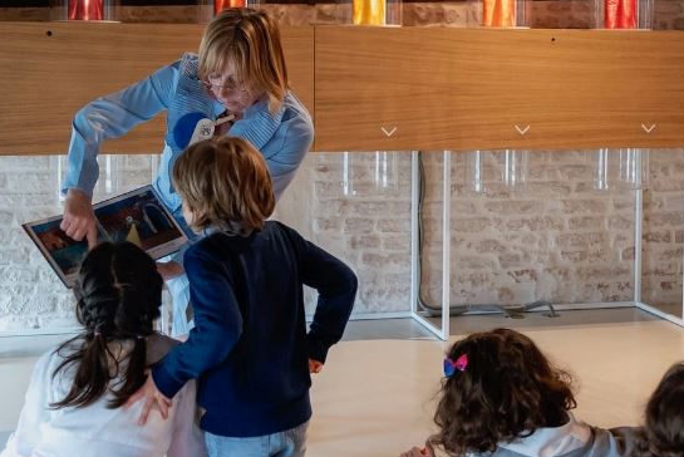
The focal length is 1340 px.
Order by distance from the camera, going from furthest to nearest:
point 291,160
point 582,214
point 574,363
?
1. point 582,214
2. point 574,363
3. point 291,160

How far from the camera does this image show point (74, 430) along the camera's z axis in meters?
2.92

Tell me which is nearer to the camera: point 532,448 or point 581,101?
point 532,448

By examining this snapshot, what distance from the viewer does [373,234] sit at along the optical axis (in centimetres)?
622

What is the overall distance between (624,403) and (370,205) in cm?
186

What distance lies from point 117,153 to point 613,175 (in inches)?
88.8

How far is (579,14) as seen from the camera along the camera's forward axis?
619cm

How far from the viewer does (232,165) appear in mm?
2982

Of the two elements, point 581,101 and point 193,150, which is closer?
point 193,150

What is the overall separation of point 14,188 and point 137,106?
2.15 meters

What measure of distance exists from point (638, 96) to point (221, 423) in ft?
10.6

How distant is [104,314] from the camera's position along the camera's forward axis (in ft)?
9.62

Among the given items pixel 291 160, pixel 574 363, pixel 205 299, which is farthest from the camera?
pixel 574 363

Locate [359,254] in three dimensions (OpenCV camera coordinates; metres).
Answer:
(0.08, 0.12, 6.21)

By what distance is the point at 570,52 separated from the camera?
564 centimetres

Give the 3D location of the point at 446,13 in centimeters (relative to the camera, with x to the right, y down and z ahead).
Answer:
(47, -98, 610)

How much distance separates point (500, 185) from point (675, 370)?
396cm

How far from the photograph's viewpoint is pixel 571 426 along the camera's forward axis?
313 centimetres

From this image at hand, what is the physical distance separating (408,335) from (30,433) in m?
2.91

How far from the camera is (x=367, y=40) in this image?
540 centimetres

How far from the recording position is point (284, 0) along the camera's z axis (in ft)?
19.4

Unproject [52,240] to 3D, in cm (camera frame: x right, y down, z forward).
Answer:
(-77, 3, 361)

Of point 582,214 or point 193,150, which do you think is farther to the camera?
point 582,214
